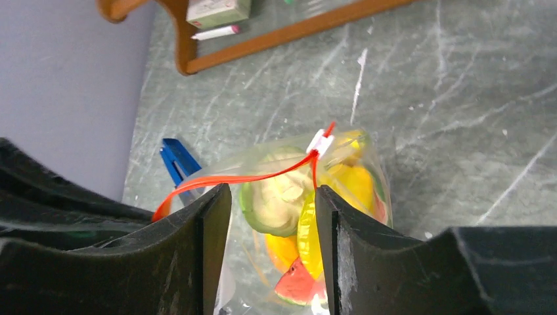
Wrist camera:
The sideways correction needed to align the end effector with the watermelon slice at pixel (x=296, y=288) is 1.6 cm to the right.
